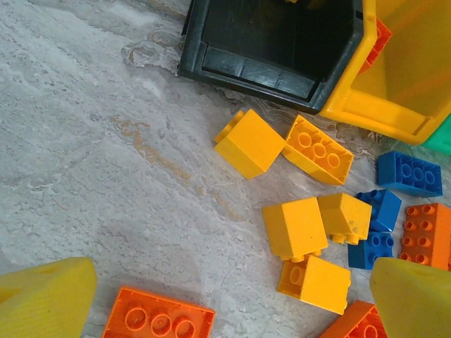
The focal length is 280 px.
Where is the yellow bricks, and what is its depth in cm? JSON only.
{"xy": [296, 227], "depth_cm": 19.7}
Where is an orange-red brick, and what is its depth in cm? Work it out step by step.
Position in the image: (158, 320)
Opposite edges: (110, 312), (214, 312)
Span in the image = 214 - 110 = 104 px
Real span: about 6.5 cm
Distance = focal length * real span / span in the image = 280 * 6.5 / 104 = 17.5 cm
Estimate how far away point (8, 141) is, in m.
0.17
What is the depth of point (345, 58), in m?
0.20
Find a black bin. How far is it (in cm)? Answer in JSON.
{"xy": [282, 36], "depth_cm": 27.0}
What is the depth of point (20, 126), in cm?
17.8
